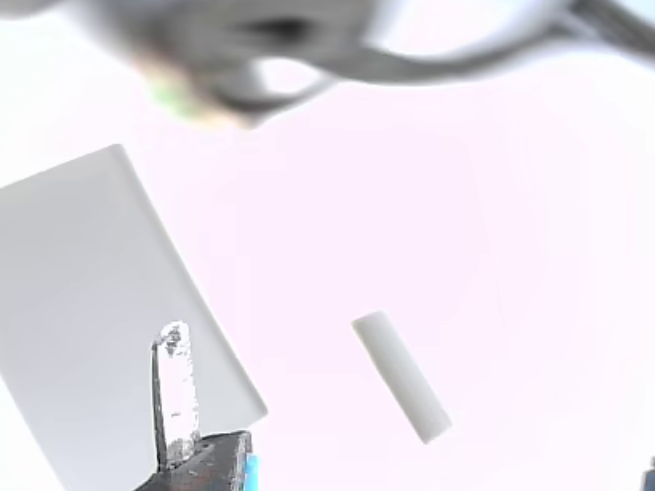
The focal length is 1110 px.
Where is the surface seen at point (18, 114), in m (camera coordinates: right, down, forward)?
(-0.101, -0.043, 0.346)

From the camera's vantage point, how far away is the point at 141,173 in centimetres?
36.2

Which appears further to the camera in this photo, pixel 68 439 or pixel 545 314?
pixel 545 314

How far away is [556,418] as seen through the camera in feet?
1.341

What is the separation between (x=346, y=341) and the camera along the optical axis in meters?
0.374

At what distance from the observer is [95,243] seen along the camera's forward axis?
1.125 feet

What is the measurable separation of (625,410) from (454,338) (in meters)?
0.087

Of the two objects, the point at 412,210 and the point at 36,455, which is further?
the point at 412,210

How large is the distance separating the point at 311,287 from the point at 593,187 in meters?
0.162

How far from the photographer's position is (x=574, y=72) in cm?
50.3

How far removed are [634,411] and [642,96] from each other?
17.2 centimetres

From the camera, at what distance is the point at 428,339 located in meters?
0.393

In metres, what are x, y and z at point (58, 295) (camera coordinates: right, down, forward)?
(-0.082, 0.015, 0.330)

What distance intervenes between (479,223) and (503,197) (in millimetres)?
21

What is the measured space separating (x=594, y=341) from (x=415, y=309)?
89 millimetres

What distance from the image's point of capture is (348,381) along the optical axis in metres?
0.367

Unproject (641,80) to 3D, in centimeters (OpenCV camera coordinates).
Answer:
(15.7, -8.3, 53.0)

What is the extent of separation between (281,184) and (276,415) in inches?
3.35

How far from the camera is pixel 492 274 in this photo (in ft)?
1.386

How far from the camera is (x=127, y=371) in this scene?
0.330 meters

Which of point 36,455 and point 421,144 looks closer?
point 36,455
